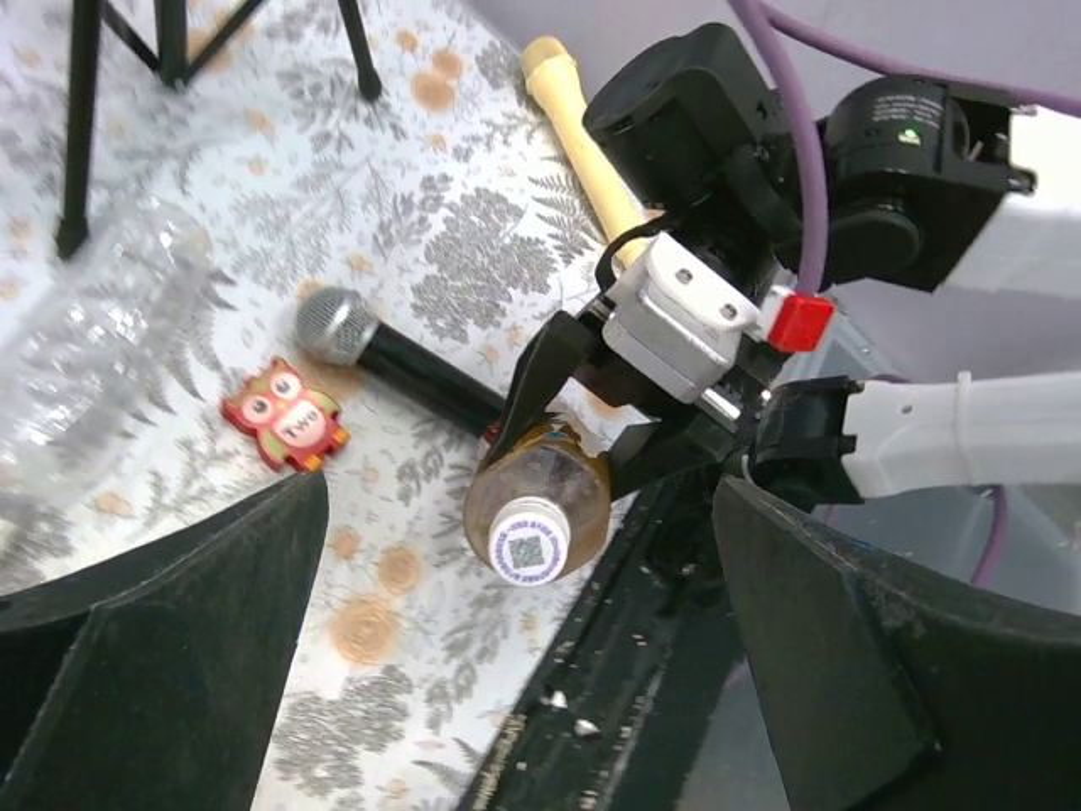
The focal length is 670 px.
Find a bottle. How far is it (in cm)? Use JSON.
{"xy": [537, 506], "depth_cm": 25.4}
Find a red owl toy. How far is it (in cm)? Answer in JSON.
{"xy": [291, 418], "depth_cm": 41.0}
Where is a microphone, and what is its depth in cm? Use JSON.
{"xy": [340, 333], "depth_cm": 41.4}
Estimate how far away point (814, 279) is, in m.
0.22
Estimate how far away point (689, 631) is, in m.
0.51
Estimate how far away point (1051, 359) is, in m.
0.64
